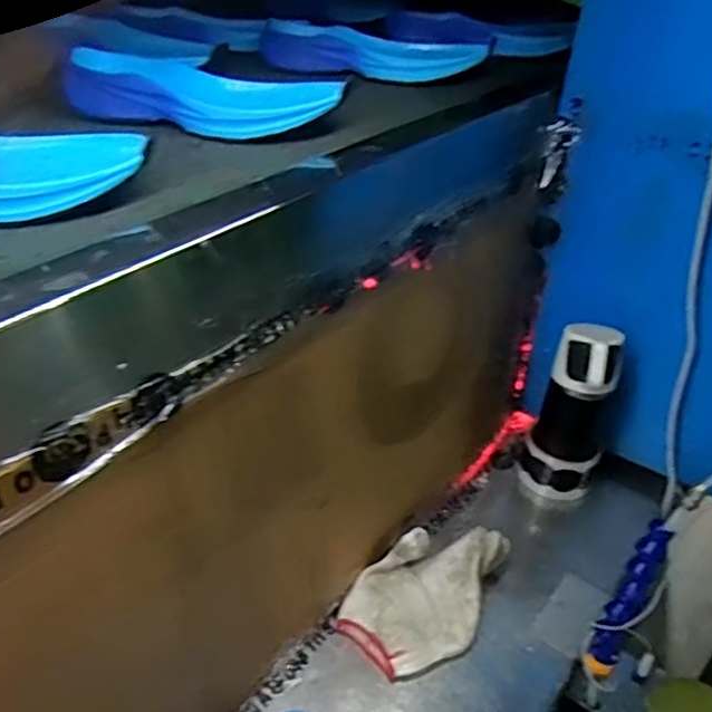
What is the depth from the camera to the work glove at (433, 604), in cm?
64.9
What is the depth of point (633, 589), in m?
0.57
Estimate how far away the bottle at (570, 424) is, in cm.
73.8
